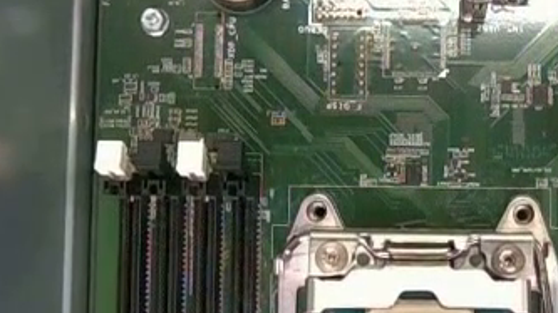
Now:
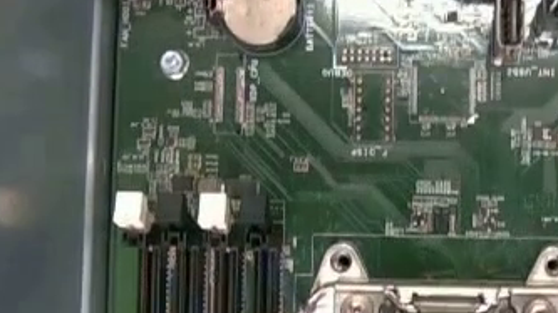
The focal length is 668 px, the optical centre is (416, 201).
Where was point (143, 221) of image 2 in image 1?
[123, 169]
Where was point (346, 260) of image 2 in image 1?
[321, 210]
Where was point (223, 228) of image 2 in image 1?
[201, 175]
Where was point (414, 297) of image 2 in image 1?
[387, 244]
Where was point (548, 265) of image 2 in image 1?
[517, 214]
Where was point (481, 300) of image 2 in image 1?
[452, 246]
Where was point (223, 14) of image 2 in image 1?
out of view
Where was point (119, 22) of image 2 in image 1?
out of view
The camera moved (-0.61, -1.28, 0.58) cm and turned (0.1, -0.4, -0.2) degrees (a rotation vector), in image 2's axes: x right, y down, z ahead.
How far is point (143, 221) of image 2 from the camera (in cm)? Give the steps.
Same point in image 1: (123, 169)
Lens distortion: small
Corrected for the turn = (123, 169) rotated by (-0.1, 0.4, 0.2) degrees = (129, 169)
Parallax in y = 169 − 221 = -52 px
Pixels from centre = 169 − 201 = -32 px
Depth = (focal length × move down − pixels from centre × move ahead) / parallax = (668 × (-1.28) − (-32) × 0.58) / (-52) = (-855.04 − (-18.56)) / (-52) = -836.48 / (-52) = 16.1 cm
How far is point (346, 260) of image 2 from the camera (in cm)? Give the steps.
Same point in image 1: (321, 210)
Lens distortion: small
Corrected for the turn = (321, 210) rotated by (-0.1, 0.4, 0.2) degrees = (326, 211)
Parallax in y = 211 − 260 = -49 px
Pixels from centre = 211 − 201 = 10 px
Depth = (focal length × move down − pixels from centre × move ahead) / parallax = (668 × (-1.28) − 10 × 0.58) / (-49) = (-855.04 − 5.8) / (-49) = -860.84 / (-49) = 17.6 cm
